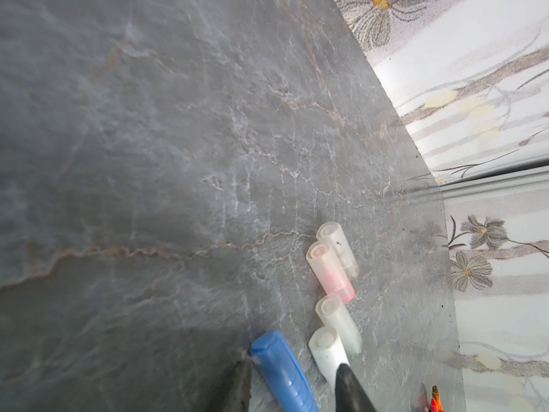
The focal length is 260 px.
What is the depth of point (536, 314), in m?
0.59
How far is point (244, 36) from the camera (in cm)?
12.0
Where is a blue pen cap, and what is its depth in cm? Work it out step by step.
Location: (278, 366)
Edge pixels: (276, 398), (307, 381)
Span in pixels = sqrt((307 - 276)^2 + (398 - 381)^2) = 35 px
True span: about 1.4 cm
Distance from the camera = focal length * true span / span in pixels = 260 * 1.4 / 35 = 10.4 cm
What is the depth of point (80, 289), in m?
0.06
